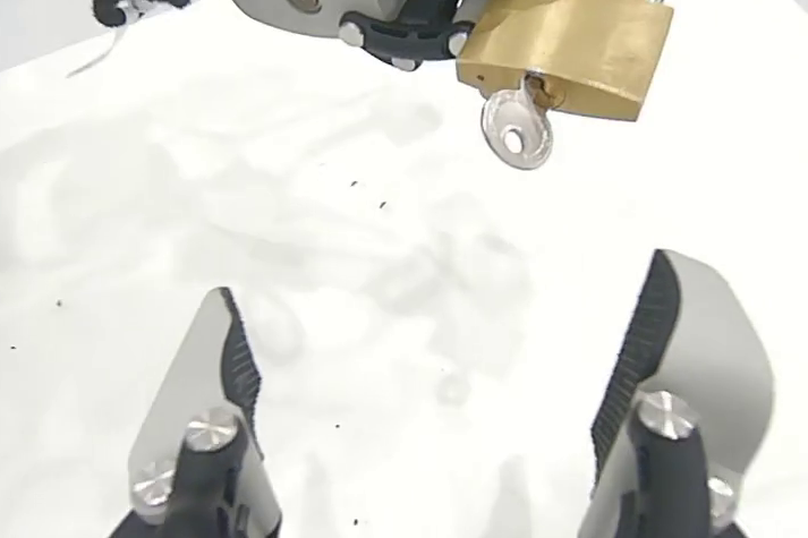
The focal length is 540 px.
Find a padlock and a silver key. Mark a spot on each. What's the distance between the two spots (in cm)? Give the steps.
Padlock: at (569, 48), depth ≈ 12.7 cm
Silver key: at (517, 131), depth ≈ 13.2 cm
Offset in the image plane ≈ 2.2 cm
Depth offset = 13.2 − 12.7 = 0.5 cm
Distance = √(offset in the image plane² + depth offset²) = √(2.2² + 0.5²) = 2.3 cm
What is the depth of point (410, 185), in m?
0.32
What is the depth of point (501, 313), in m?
0.28
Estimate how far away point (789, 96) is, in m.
0.34
